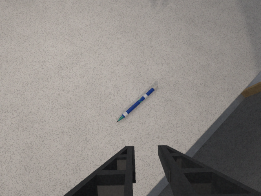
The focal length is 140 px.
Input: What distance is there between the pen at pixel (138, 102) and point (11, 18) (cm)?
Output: 43.6 cm
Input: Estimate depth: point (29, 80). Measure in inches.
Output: 13.3 in
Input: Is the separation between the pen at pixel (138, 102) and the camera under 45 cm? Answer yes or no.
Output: Yes
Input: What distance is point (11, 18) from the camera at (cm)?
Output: 39.8 cm
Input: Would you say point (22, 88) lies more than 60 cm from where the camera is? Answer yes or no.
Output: No
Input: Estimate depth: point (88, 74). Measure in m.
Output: 0.357 m
